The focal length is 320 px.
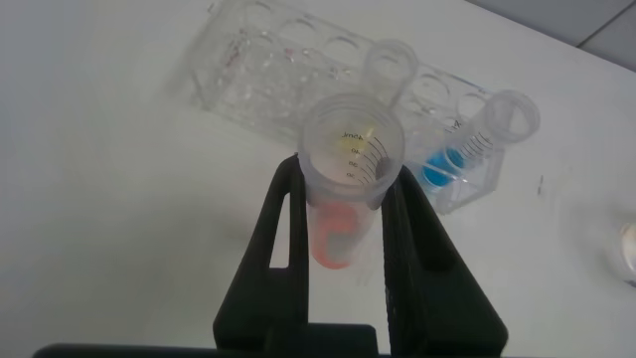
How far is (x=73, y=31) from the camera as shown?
31.1 cm

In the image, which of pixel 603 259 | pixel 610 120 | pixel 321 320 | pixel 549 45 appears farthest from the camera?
pixel 549 45

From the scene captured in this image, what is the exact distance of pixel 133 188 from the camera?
26.8 centimetres

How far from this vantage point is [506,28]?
0.366 meters

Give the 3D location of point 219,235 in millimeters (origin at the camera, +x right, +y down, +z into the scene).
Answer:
(-78, 43, 262)

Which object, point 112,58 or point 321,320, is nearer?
point 321,320

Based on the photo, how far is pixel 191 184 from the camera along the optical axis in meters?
0.273

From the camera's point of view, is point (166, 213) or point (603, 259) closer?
point (166, 213)

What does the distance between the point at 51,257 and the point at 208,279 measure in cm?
12.1

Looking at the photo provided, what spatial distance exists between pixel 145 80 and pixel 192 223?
5.79 inches

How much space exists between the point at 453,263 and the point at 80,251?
27.6cm

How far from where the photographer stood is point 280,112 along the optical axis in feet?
0.972

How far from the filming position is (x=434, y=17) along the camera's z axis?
0.361 m

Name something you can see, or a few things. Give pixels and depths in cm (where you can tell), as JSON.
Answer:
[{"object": "beaker", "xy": [628, 252]}, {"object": "rack", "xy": [288, 74], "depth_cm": 30.1}]

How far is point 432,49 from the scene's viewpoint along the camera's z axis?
347 millimetres

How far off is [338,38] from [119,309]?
1.037 feet

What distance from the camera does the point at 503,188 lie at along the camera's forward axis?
11.83 inches

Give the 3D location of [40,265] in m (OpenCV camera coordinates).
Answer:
(-0.209, 0.062, 0.242)
